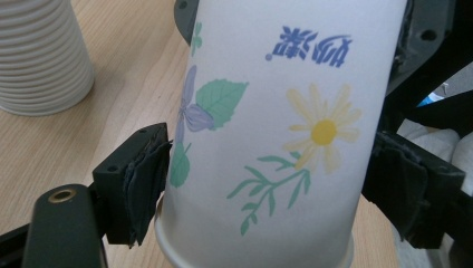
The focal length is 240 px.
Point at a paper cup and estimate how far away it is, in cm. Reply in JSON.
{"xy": [291, 58], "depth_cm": 5.3}
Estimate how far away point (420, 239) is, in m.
0.071
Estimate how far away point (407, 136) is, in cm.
27.1
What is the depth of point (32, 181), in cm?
15.6
